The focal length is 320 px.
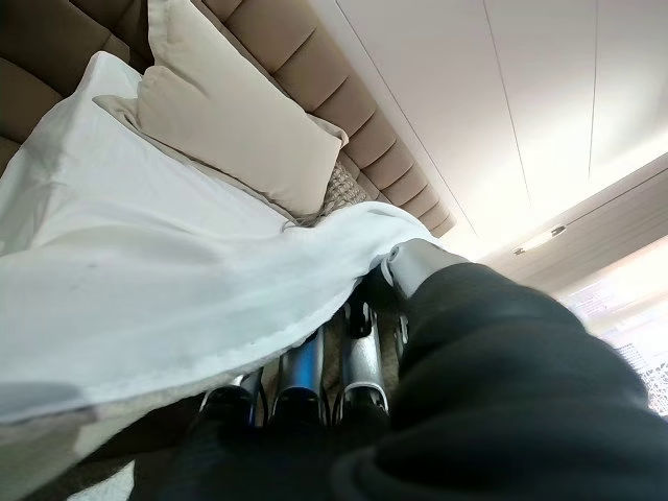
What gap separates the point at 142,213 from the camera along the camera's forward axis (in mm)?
531

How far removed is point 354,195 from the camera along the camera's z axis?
1203 millimetres

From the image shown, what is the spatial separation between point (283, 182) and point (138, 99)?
0.370m

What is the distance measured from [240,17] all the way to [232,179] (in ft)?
1.350

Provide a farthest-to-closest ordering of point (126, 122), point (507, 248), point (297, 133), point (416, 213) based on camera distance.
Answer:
point (507, 248) → point (416, 213) → point (297, 133) → point (126, 122)

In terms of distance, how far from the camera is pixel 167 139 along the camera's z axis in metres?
0.667

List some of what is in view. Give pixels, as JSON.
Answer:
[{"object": "cloth", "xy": [158, 303]}]

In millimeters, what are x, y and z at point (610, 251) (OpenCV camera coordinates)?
(2084, -11, 2378)

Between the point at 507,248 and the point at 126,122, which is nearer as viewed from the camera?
the point at 126,122

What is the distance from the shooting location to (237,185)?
0.799 metres

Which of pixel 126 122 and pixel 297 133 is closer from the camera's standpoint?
pixel 126 122

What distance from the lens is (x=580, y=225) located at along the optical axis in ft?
8.035

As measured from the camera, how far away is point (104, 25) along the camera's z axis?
0.714 meters

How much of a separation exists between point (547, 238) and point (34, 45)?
2.970 m

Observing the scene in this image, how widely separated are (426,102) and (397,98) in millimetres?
145

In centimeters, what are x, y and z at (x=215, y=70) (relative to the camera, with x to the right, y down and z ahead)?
(-25.6, -41.8, 73.8)

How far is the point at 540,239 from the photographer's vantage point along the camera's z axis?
2.511m

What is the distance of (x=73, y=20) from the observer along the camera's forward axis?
67.9cm
